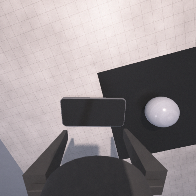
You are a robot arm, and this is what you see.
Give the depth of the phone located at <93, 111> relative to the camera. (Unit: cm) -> 26.5
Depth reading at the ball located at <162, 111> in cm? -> 21.0
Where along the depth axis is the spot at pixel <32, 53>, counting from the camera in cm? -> 23.4
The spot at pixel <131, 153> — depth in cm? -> 12.4
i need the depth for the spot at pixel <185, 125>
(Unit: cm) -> 28.8
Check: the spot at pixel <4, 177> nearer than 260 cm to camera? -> yes
